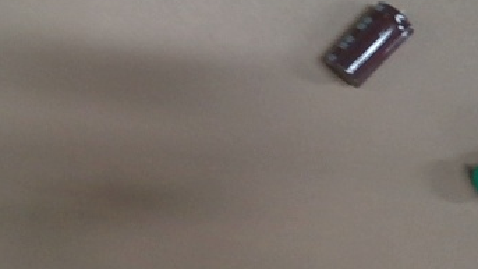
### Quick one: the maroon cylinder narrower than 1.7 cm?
No

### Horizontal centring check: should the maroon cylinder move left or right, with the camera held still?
left

